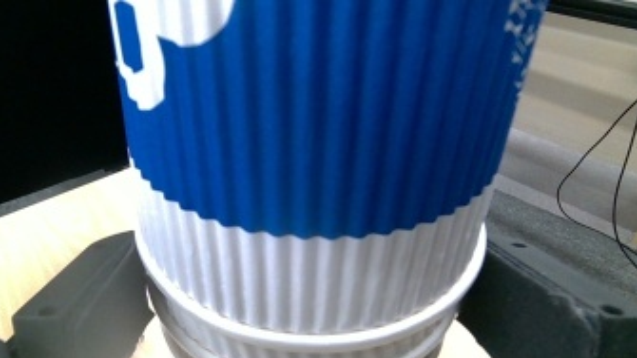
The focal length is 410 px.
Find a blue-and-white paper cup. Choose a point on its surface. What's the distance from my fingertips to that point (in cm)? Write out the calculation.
Where the fingertips would meet: at (298, 252), depth: about 11.2 cm
Blue-and-white paper cup: at (318, 109), depth: about 4.3 cm
Ahead = object depth - fingertip depth = 4.3 - 11.2 = -6.9 cm
Right of the fingertips: about -0.3 cm
Down from the fingertips: about -1.9 cm
Total distance = sqrt(ahead^2 + right^2 + down^2) = sqrt((-6.9)^2 + (-0.3)^2 + (-1.9)^2) = 7.2 cm
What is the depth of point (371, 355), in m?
0.064
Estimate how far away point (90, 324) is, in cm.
6.7
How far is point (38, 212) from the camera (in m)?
0.518
